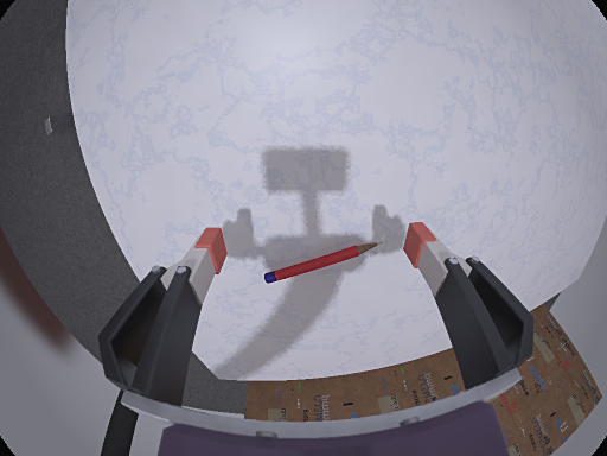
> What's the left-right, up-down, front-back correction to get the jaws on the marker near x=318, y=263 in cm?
right: 0.8 cm, down: 7.3 cm and forward: 6.6 cm
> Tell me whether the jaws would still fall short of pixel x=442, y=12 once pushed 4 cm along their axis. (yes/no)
yes
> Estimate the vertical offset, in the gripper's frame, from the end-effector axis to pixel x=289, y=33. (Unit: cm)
up: 13.2 cm
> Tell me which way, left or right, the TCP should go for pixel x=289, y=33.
left
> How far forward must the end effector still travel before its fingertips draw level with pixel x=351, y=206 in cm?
7.8 cm
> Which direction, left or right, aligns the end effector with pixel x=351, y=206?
right
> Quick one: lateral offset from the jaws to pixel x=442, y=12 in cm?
right: 11.7 cm
